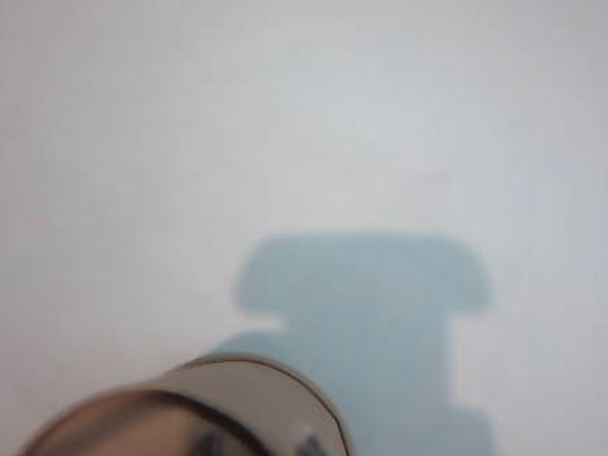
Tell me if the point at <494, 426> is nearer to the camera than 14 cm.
No.
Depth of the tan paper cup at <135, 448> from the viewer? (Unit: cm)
10.8 cm.
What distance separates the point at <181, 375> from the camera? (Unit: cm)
20.2 cm.
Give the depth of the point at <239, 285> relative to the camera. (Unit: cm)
22.4 cm.
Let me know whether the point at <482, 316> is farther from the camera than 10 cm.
Yes.
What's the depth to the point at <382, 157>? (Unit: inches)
9.3 in.
